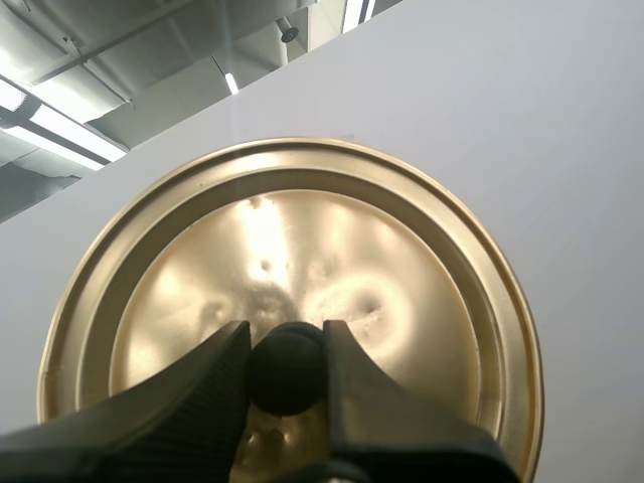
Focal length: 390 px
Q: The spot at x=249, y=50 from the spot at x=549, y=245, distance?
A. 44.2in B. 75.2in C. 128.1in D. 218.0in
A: A
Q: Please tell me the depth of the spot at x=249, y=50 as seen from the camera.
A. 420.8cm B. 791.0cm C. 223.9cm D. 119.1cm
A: D
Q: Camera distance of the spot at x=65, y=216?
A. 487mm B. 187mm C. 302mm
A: C
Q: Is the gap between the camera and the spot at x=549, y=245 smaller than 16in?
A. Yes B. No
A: A
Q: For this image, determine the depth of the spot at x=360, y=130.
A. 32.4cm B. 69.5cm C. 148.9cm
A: A
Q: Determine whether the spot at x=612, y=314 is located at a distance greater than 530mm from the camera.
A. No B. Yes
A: A
